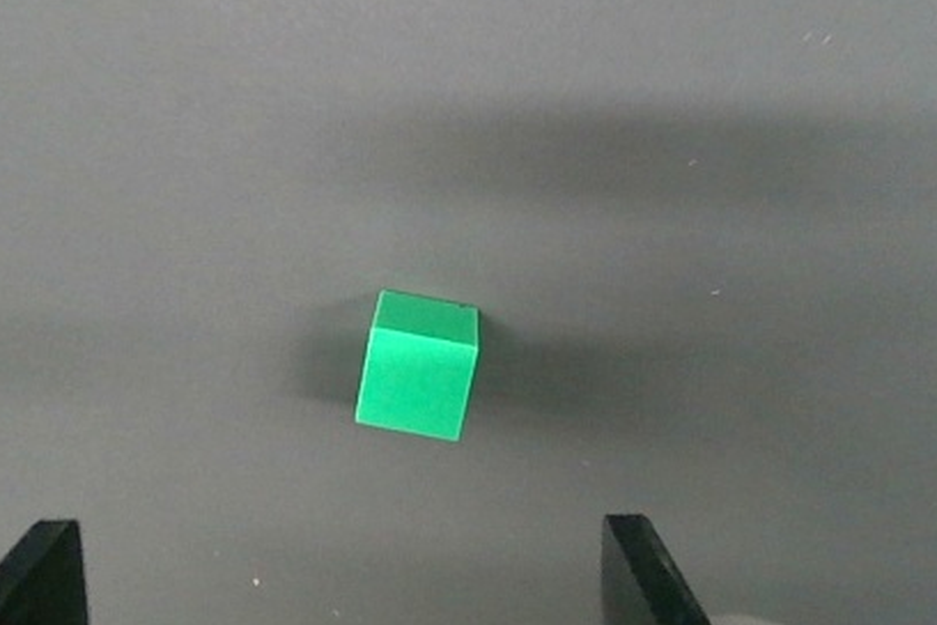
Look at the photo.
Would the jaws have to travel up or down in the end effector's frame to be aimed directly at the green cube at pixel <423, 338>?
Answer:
up
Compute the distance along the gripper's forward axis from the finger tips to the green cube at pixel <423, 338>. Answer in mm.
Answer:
117mm
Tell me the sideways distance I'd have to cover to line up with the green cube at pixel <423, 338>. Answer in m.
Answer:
right: 0.017m
